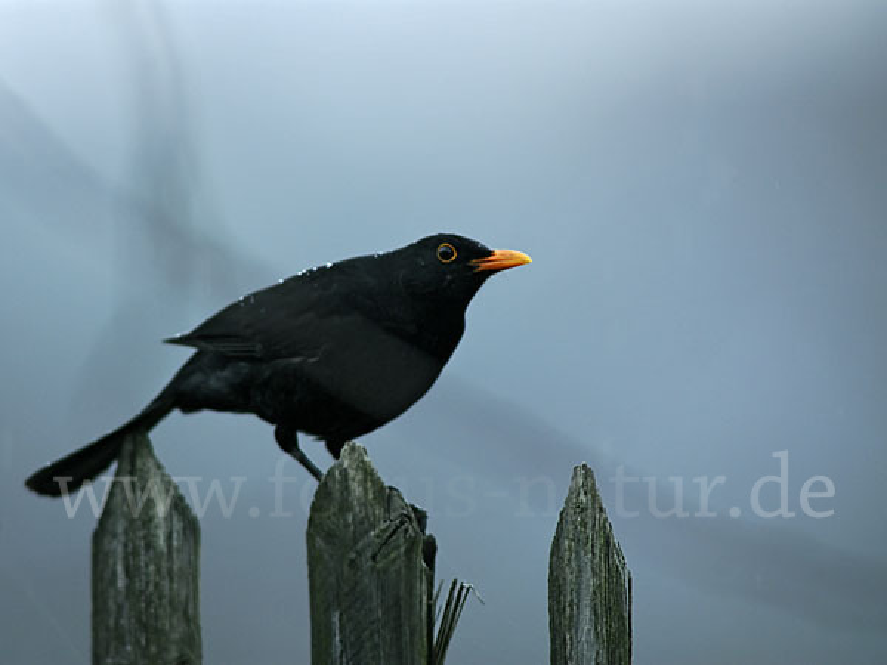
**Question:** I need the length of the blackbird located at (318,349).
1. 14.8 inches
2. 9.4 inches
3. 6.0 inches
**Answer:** 2. 9.4 inches

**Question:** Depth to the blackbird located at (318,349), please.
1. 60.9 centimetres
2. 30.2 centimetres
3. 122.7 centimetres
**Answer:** 1. 60.9 centimetres

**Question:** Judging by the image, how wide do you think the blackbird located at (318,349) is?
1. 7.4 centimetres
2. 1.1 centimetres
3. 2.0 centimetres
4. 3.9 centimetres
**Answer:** 1. 7.4 centimetres

